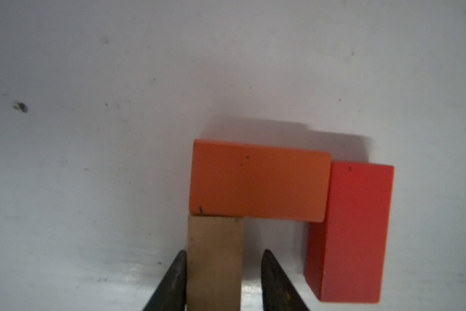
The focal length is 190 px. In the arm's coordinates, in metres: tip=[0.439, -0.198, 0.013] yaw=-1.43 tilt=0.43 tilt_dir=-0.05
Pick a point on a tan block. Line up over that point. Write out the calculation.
Tan block: pixel (214, 267)
Spot straight below the gripper: (224, 258)
Offset right in the image ≈ -0.005 m
Offset up in the image ≈ 0.006 m (measured in the arm's xy plane; from this camera angle, the point appears below the landing spot)
Image right, in the arm's axes = (cos(yaw), sin(yaw)) = (cos(-1.43), sin(-1.43)) = (0.140, -0.990)
Image up, in the arm's axes = (-sin(yaw), cos(yaw)) = (0.990, 0.140)
Move = offset right · image right + offset up · image up = -0.005 · (0.140, -0.990) + 0.006 · (0.990, 0.140) = (0.005, 0.006) m
Target = tip + move = (0.439, -0.198) + (0.005, 0.006) = (0.444, -0.192) m
Length of the move = √(0.005² + 0.006²) = 0.008 m
Already lined up (within 0.02 m)? 0.008 < 0.02, so yes
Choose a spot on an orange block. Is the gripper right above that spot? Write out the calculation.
Orange block: pixel (259, 180)
Spot straight below the gripper: (224, 258)
Offset right in the image ≈ 0.013 m
Offset up in the image ≈ 0.041 m
Image right, in the arm's axes = (cos(yaw), sin(yaw)) = (cos(-1.43), sin(-1.43)) = (0.140, -0.990)
Image up, in the arm's axes = (-sin(yaw), cos(yaw)) = (0.990, 0.140)
Move = offset right · image right + offset up · image up = 0.013 · (0.140, -0.990) + 0.041 · (0.990, 0.140) = (0.042, -0.007) m
Target = tip + move = (0.439, -0.198) + (0.042, -0.007) = (0.481, -0.205) m
Length of the move = √(0.042² + (-0.007)²) = 0.043 m
Lined up (within 0.02 m)? 0.043 ≥ 0.02, so no
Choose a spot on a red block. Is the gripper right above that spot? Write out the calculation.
Red block: pixel (352, 234)
Spot straight below the gripper: (224, 258)
Offset right in the image ≈ 0.054 m
Offset up in the image ≈ 0.018 m
Image right, in the arm's axes = (cos(yaw), sin(yaw)) = (cos(-1.43), sin(-1.43)) = (0.140, -0.990)
Image up, in the arm's axes = (-sin(yaw), cos(yaw)) = (0.990, 0.140)
Move = offset right · image right + offset up · image up = 0.054 · (0.140, -0.990) + 0.018 · (0.990, 0.140) = (0.025, -0.051) m
Target = tip + move = (0.439, -0.198) + (0.025, -0.051) = (0.464, -0.249) m
Length of the move = √(0.025² + (-0.051)²) = 0.057 m
Lined up (within 0.02 m)? 0.057 ≥ 0.02, so no
